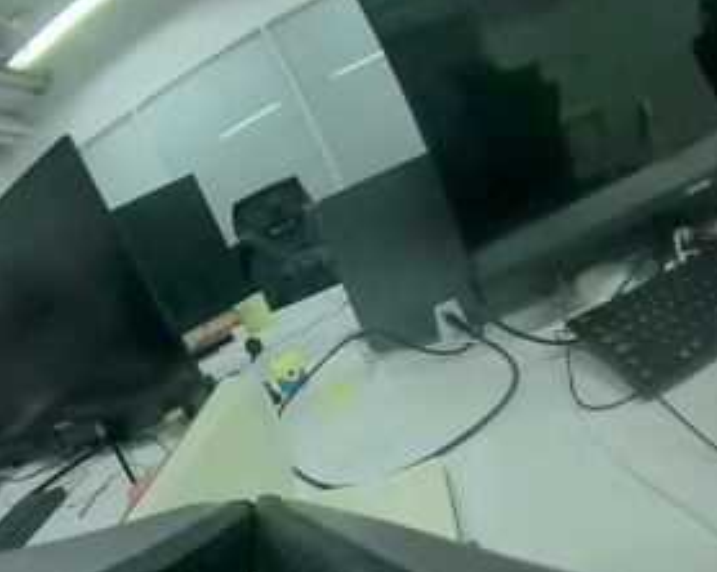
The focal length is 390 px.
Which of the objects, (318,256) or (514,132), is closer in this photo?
(514,132)

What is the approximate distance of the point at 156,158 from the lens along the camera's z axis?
2.983 metres

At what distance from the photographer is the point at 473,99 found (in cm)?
39.0

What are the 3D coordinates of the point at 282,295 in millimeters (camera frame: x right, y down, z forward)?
(-305, 36, 1575)

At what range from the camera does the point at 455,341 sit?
0.576 metres

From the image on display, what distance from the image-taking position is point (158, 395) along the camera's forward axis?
48.3 cm

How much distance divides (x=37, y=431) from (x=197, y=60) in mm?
3233

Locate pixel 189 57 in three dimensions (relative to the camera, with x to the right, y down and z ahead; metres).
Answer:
(-1.301, -1.950, 2.814)

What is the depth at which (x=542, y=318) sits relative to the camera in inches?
21.22

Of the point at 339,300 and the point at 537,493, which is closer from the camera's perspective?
the point at 537,493

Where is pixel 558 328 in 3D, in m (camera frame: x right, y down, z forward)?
(0.257, 0.051, 0.501)

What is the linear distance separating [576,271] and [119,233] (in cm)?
61.3

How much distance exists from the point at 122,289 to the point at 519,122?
0.499m

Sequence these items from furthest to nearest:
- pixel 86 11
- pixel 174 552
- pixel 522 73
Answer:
pixel 86 11
pixel 522 73
pixel 174 552

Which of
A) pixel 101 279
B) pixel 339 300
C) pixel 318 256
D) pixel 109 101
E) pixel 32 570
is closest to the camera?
pixel 32 570

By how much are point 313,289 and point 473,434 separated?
1200 millimetres

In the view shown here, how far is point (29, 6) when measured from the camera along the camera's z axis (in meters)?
2.157

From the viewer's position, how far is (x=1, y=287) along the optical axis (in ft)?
1.450

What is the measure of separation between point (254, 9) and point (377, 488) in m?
3.524

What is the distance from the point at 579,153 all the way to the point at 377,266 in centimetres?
28.7

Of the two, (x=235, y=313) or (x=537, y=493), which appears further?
(x=235, y=313)

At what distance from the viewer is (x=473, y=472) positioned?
1.085 feet

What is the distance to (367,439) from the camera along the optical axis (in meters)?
0.431
